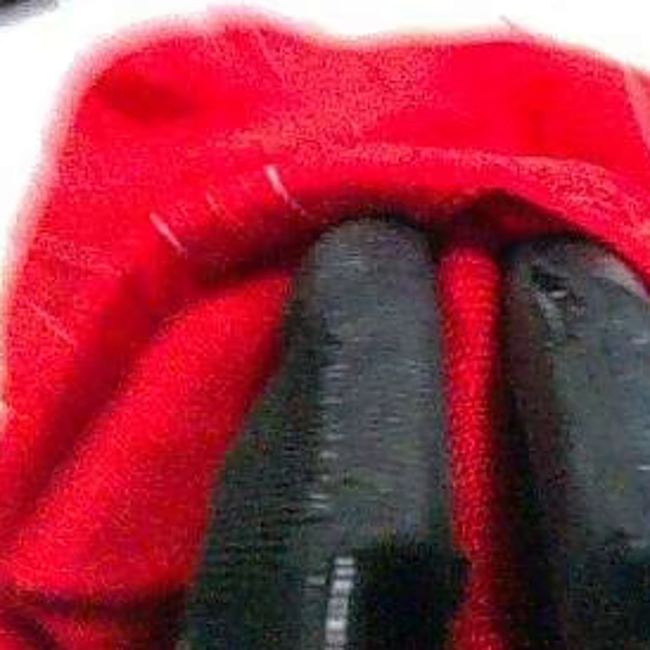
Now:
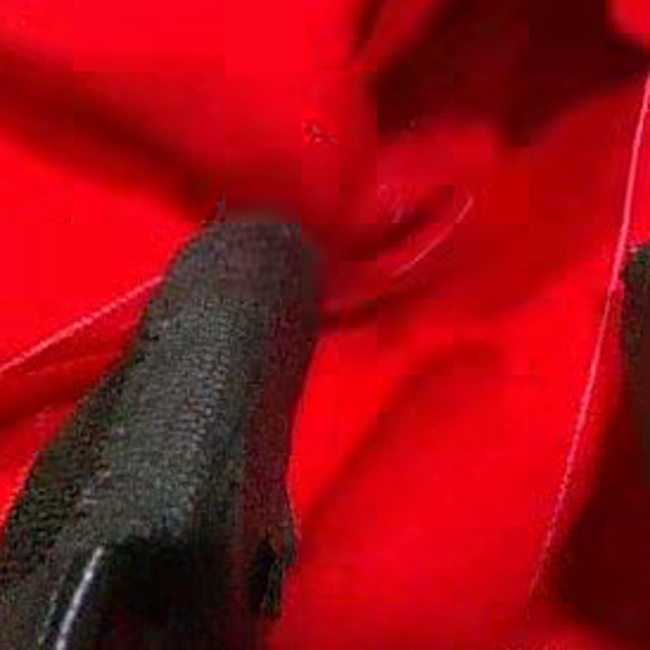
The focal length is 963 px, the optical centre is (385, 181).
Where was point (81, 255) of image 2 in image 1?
hidden
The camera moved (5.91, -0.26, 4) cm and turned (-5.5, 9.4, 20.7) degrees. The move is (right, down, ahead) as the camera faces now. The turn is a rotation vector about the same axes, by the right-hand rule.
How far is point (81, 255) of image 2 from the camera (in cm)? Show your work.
In image 1: hidden, so can't triangulate
Depth by eye ≈ 11.8 cm
